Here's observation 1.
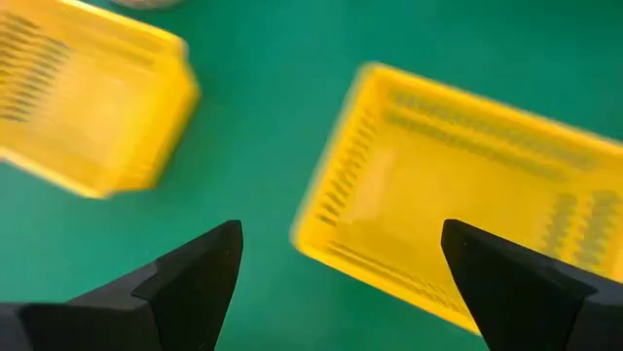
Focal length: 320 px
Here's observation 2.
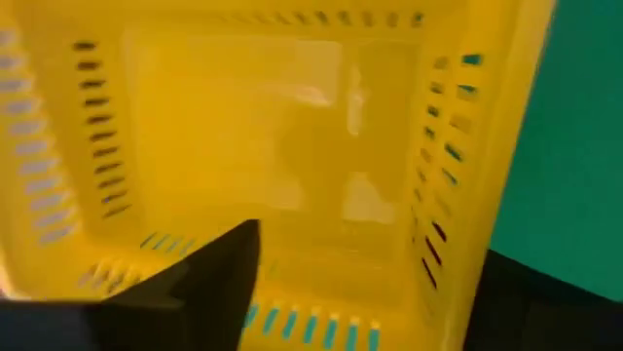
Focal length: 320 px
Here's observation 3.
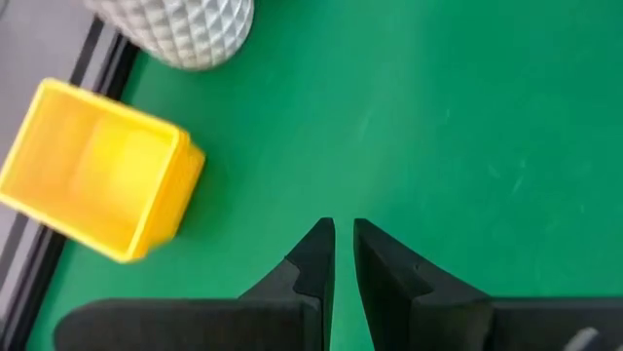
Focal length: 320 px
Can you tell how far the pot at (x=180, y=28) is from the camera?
around 26.4 centimeters
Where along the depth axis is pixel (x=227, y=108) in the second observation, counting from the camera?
around 13.7 centimeters
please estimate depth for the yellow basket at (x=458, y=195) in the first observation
around 21.7 centimeters
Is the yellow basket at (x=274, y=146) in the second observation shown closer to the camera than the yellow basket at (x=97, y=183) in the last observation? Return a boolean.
true
